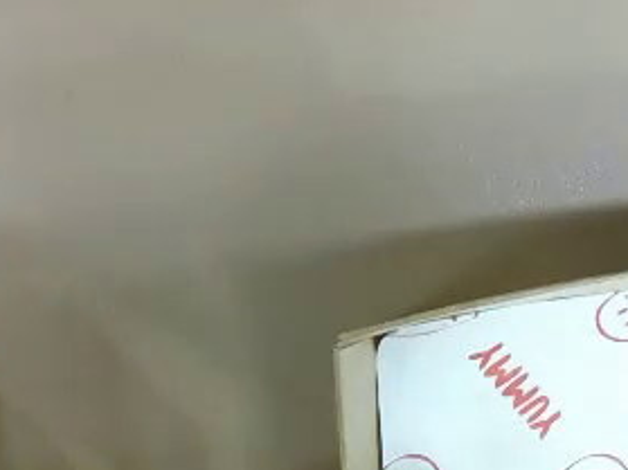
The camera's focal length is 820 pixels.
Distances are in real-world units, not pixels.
Operator: Can you estimate how far pixel <293, 167> is from pixel <241, 82>? A rough figure will do.
Robot: Measured point to point, pixel <241, 82> and pixel <293, 167> are 18 millimetres apart.
Operator: Are the camera and pixel <241, 82> more than 80 millimetres apart?
Robot: Yes
Operator: Camera distance of pixel <201, 147>? A rough figure will do.
Robot: The estimated depth of pixel <201, 147> from the camera is 146 millimetres.
Operator: What depth does the camera see pixel <368, 266> at? A rough figure will do.
Robot: The camera is separated from pixel <368, 266> by 151 millimetres.
Operator: Can you tell how far pixel <415, 354> is from the camera? A rough figure will do.
Robot: Pixel <415, 354> is at a depth of 147 millimetres.
Operator: Is pixel <275, 246> nearer than 250 millimetres to the camera or not?
Robot: Yes
Operator: how far away is pixel <262, 356> from the camera in this shot
A rough figure will do.
Robot: Pixel <262, 356> is at a depth of 153 millimetres.
